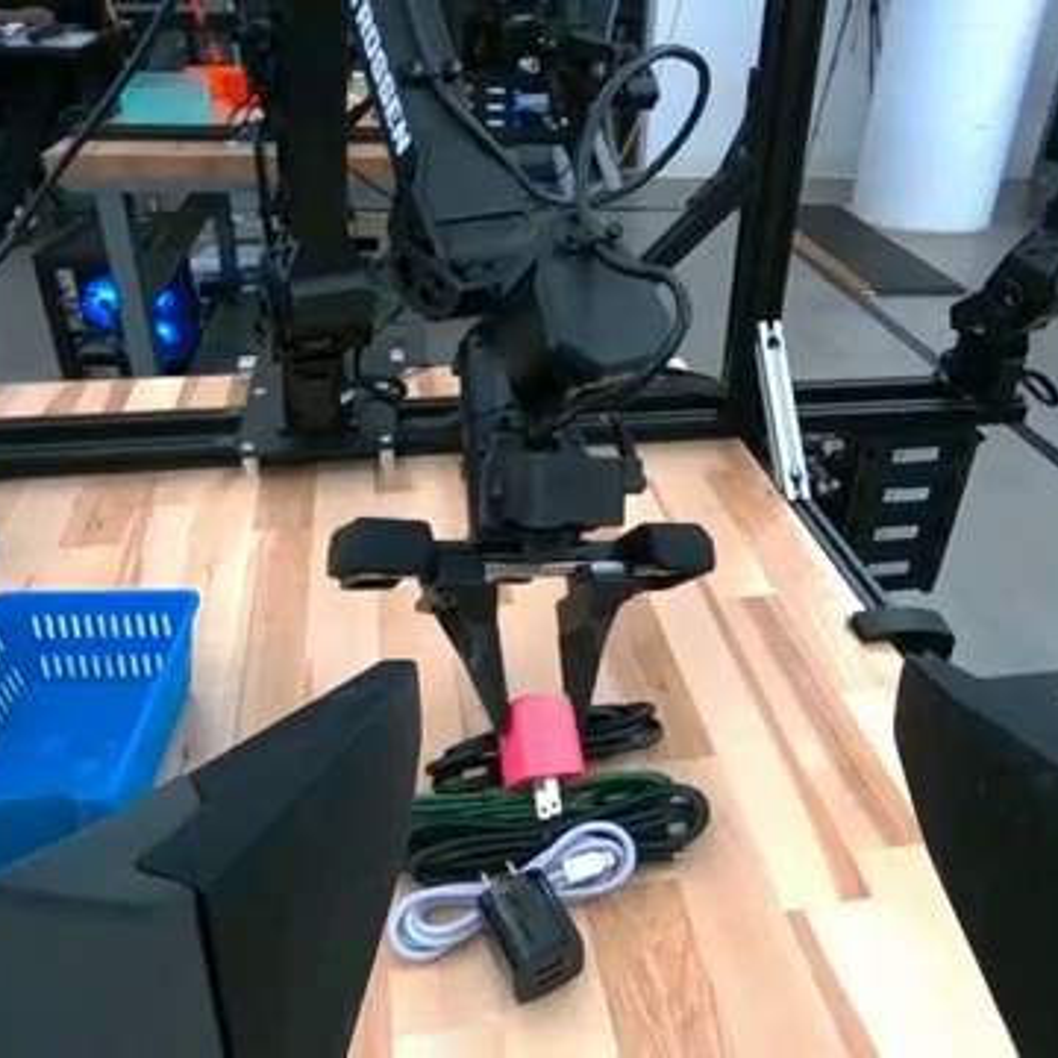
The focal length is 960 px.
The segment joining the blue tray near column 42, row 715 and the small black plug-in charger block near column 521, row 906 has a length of 11.8 in.
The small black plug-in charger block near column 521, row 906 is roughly 1.3 in across.
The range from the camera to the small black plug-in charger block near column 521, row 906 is 15.6 in.
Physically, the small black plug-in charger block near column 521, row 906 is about 1.8 in in length.
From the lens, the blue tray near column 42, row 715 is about 20.3 in away.
